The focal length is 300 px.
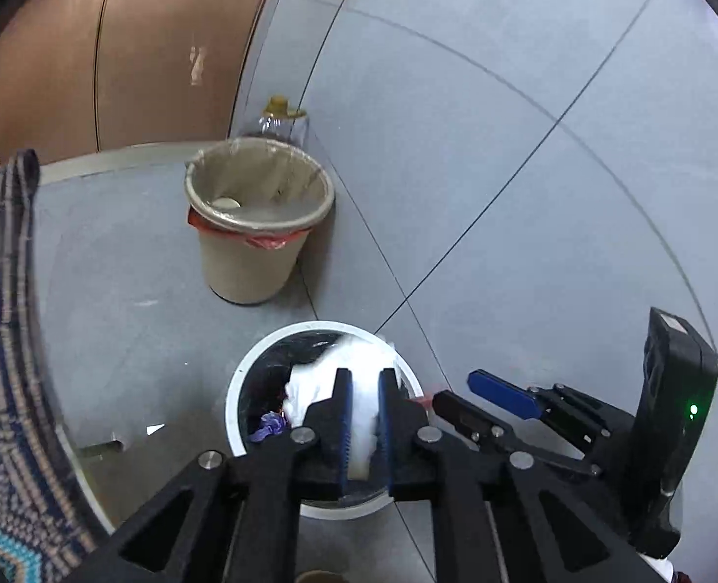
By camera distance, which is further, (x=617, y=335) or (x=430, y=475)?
(x=617, y=335)

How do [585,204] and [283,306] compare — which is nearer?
[585,204]

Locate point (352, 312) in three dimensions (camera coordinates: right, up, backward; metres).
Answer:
(-0.011, -0.038, -0.551)

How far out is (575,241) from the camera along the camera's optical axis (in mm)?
208

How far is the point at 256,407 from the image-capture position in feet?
1.228

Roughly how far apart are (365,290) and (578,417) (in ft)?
1.301

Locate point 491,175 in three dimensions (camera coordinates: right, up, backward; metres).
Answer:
(0.135, 0.120, -0.273)

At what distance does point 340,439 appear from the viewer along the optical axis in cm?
8.0

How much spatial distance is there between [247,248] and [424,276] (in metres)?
0.287

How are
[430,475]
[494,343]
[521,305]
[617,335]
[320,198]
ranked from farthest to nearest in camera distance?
[320,198], [494,343], [521,305], [617,335], [430,475]

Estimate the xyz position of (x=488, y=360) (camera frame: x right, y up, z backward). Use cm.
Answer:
(14.3, -7.6, -30.6)

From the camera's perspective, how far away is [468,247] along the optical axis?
0.314 meters

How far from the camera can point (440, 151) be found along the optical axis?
32.5 centimetres

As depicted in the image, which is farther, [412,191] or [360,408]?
[412,191]

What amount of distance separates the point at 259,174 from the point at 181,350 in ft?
1.321

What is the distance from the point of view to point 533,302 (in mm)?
254

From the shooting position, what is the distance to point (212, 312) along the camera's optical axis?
601 millimetres

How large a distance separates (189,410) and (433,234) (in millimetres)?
517

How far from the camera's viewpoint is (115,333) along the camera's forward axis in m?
0.477

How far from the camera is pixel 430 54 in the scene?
0.299m

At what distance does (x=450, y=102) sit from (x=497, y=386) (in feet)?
1.023

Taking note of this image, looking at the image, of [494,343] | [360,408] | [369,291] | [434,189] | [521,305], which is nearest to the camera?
[360,408]

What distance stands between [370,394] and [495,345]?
0.221 m
